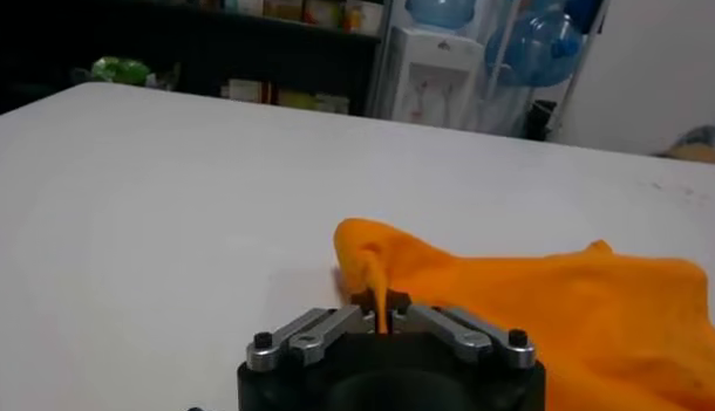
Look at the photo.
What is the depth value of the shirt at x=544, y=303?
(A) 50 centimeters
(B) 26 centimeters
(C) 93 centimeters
(B) 26 centimeters

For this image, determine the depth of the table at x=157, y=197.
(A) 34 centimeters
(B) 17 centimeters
(A) 34 centimeters

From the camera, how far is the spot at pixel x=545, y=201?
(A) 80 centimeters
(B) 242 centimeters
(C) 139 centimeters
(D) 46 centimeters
(D) 46 centimeters

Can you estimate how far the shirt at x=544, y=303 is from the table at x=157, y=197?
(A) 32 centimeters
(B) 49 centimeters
(A) 32 centimeters

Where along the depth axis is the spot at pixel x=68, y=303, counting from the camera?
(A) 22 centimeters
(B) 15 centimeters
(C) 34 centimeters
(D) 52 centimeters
(A) 22 centimeters

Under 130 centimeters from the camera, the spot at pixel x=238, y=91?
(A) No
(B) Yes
(A) No

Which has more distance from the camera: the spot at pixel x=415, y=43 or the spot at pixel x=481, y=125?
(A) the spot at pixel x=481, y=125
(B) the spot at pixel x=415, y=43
(A) the spot at pixel x=481, y=125

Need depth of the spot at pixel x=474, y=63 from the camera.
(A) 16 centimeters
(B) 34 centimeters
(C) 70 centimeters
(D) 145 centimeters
(D) 145 centimeters

